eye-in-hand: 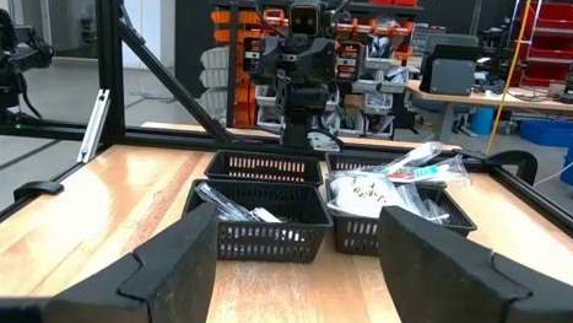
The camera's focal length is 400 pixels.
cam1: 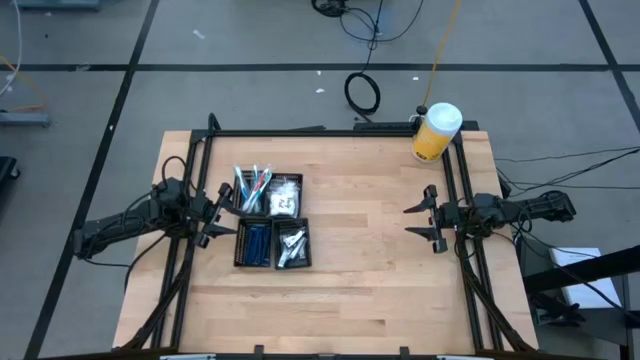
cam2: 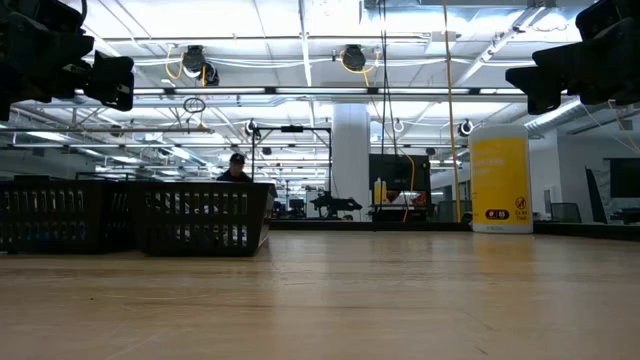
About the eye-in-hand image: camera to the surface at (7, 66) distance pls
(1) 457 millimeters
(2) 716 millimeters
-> 2
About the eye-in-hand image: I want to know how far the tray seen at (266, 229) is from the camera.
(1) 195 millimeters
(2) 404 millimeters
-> 2
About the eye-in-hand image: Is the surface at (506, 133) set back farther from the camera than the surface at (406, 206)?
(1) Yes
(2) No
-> 1
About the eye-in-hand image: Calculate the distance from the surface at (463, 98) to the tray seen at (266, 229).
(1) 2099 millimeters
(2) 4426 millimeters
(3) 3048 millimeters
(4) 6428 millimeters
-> 1
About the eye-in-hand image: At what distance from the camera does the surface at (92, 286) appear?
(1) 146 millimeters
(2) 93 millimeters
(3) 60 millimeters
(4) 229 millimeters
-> 3
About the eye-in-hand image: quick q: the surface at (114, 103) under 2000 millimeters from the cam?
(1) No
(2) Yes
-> 2
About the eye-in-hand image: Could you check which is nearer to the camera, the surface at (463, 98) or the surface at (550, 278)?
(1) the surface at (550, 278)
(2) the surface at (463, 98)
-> 1
